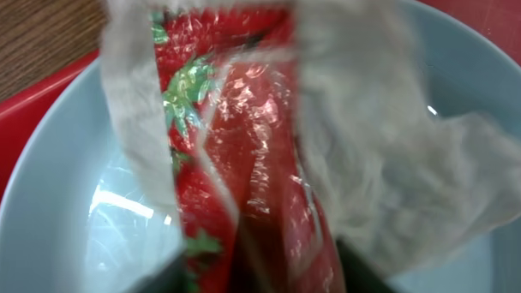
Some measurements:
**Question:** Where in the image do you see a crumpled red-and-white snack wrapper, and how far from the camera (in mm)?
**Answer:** <253, 164>, 71 millimetres

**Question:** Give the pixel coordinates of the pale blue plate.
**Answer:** <56, 224>

